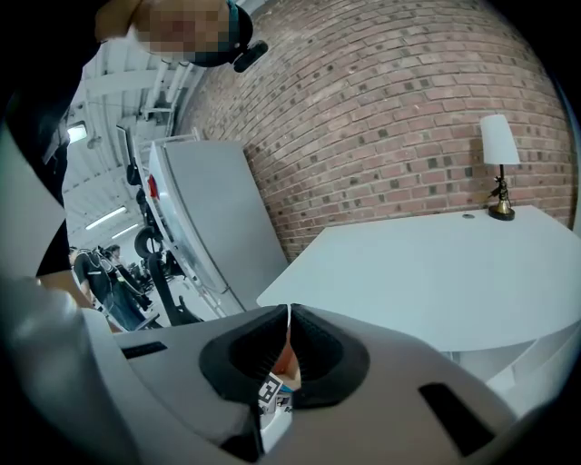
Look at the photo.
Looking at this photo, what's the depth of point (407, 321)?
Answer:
7.7 in
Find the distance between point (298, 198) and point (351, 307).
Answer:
26.7 in
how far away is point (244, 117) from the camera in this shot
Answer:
29.7 in
